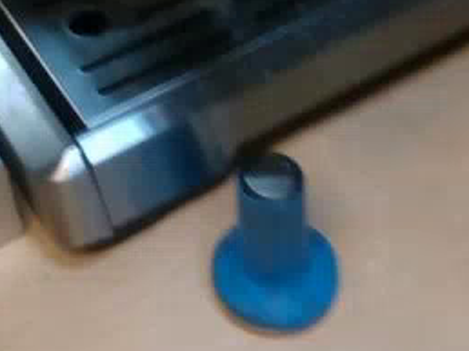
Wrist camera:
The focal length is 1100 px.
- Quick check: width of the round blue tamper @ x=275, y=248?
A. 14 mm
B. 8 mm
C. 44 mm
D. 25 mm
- C
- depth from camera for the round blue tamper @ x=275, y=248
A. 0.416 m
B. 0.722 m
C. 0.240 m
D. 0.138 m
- A
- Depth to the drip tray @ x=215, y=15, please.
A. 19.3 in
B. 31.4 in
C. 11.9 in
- A
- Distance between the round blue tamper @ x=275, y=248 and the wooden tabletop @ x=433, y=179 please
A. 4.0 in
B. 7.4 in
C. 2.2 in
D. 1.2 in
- A
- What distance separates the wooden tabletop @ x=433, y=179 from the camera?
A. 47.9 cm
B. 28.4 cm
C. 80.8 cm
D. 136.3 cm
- A
